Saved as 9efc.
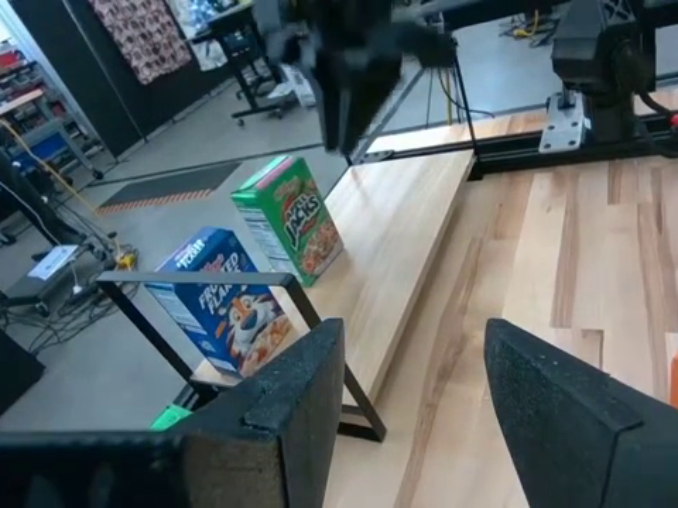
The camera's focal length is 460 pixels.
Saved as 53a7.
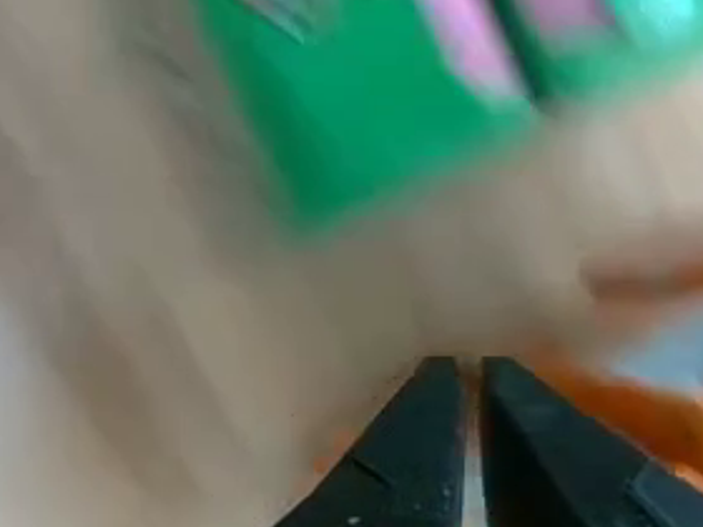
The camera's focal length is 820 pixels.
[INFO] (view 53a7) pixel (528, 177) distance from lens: 10.1 in
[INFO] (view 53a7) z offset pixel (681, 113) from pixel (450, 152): 6.2 in
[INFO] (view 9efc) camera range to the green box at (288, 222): 18.3 in
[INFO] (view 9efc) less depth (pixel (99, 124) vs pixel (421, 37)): pixel (421, 37)
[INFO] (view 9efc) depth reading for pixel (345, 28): 13.4 in
